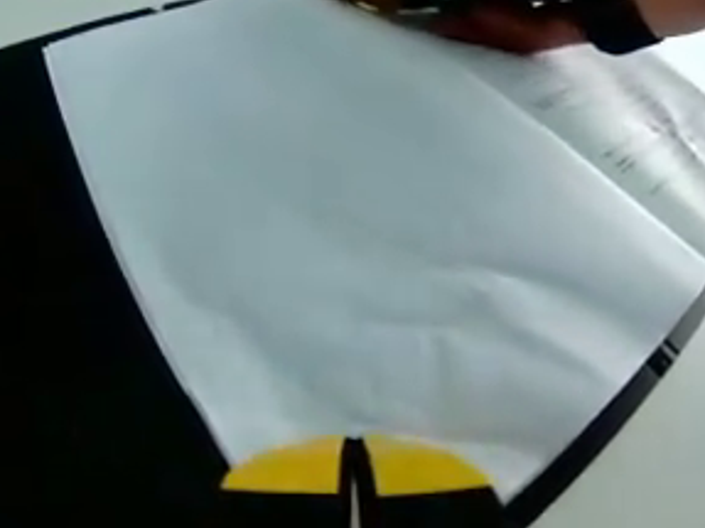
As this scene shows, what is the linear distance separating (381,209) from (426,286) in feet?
0.116

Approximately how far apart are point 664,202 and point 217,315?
193mm

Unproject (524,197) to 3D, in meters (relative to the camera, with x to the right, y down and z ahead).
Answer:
(0.067, -0.025, 0.194)

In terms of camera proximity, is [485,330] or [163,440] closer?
[163,440]

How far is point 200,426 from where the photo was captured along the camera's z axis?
12.7 cm

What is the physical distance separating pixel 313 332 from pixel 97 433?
0.067 meters

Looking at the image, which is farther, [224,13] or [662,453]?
[224,13]

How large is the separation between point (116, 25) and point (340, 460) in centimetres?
26.8

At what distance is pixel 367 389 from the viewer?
13.9 centimetres

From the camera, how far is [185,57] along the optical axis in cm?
23.5

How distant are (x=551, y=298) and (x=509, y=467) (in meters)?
0.061

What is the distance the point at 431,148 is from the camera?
0.207 m

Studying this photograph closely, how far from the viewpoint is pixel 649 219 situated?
0.637 ft

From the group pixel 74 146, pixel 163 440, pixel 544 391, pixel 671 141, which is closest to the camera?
pixel 163 440

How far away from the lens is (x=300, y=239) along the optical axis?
0.557 feet

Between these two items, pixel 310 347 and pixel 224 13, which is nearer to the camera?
pixel 310 347

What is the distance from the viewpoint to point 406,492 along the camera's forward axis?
0.090m

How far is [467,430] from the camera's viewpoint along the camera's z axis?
134 millimetres

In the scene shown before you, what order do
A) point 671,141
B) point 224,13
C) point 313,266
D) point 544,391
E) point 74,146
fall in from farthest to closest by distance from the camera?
point 224,13 > point 671,141 > point 74,146 > point 313,266 > point 544,391

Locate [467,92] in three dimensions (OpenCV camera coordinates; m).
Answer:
(0.056, -0.083, 0.237)

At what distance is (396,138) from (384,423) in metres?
0.121

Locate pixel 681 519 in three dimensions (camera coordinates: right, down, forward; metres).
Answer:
(0.099, 0.082, 0.121)

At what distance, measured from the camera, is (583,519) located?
0.122m
